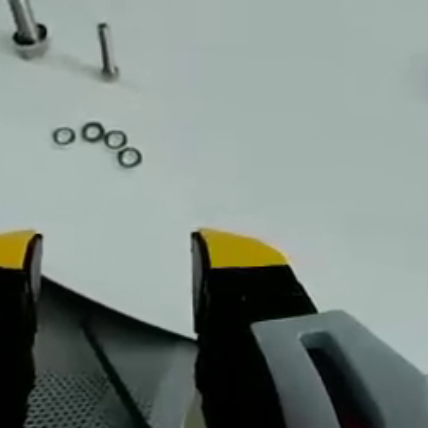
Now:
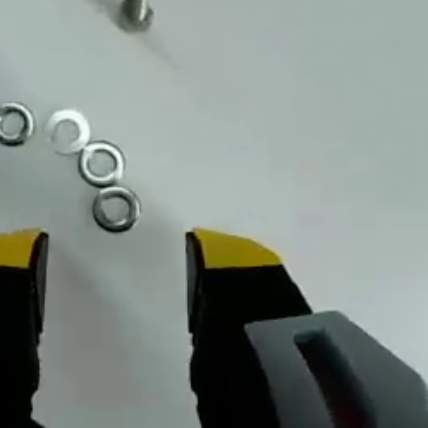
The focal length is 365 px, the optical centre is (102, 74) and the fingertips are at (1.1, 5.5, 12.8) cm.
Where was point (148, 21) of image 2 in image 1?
[117, 73]
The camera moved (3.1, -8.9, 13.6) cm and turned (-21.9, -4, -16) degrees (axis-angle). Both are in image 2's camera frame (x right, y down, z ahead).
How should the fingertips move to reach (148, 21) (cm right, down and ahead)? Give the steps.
Same point in image 1: (117, 73)
Lens distortion: small
Corrected for the turn = (117, 73) rotated by (21.9, 4, 16) degrees = (165, -64)
Shift in y = -64 - 21 = -85 px
Pixels from centre = -64 - 74 = -138 px
Depth = (focal length × move down - pixels from centre × move ahead) / shift = (365 × (-8.9) - (-138) × 13.6) / (-85) = (-3248.5 - (-1876.8)) / (-85) = -1371.7 / (-85) = 16.1 cm
Right of the camera = (x - centre x) × depth / focal length = (148 - 102) × 16.1 / 365 = 2.0 cm
Down from the camera = (y - centre y) × depth / focal length = (21 - 74) × 16.1 / 365 = -2.3 cm
Offset = (right, down, depth) - fingertips = (2.0, -2.3, 16.1) - (1.1, 5.5, 12.8) = (0.9, -7.8, 3.3) cm
Between the fingers? no
